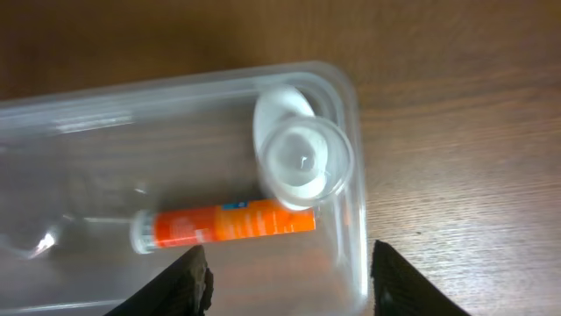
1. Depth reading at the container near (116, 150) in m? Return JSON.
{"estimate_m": 0.240}
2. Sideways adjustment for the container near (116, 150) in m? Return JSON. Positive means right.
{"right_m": -0.138}
